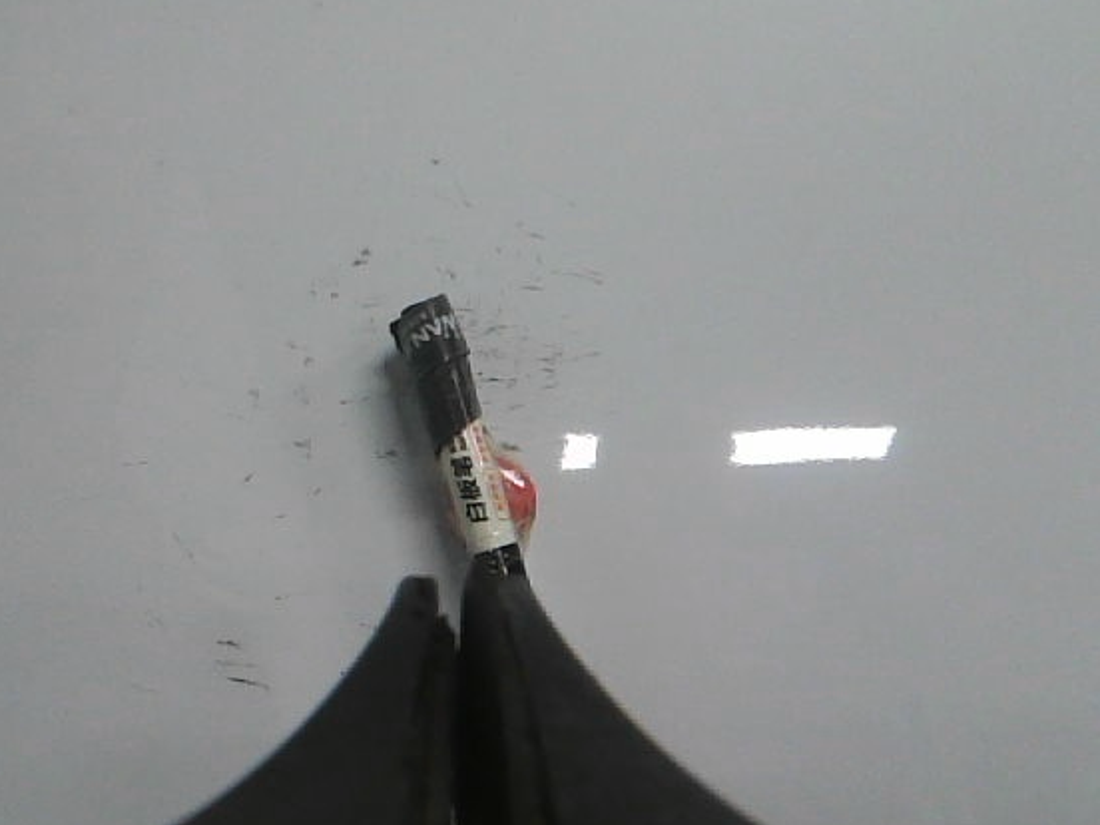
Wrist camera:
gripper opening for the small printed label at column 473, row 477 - 1.6 cm
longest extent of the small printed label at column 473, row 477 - 3.4 cm
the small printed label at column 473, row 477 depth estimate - 27.7 cm
